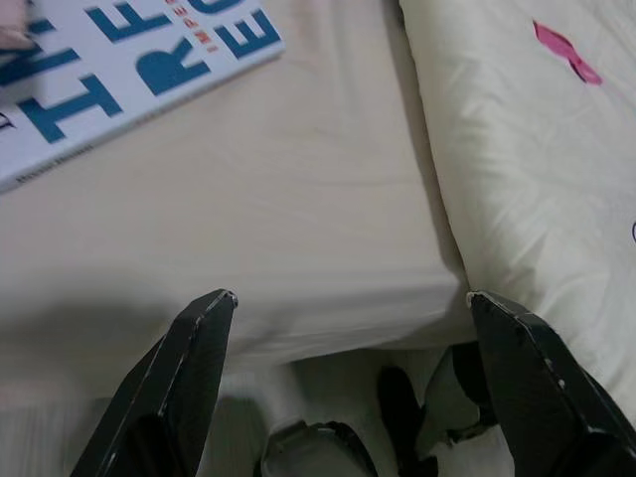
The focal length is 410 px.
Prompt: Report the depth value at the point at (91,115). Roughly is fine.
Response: about 21 cm

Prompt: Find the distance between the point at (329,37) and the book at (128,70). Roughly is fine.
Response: about 16 cm

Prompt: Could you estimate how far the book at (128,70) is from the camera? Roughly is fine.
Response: about 23 cm

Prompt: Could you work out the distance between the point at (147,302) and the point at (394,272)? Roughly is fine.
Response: about 15 cm

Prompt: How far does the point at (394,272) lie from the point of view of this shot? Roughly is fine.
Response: about 26 cm

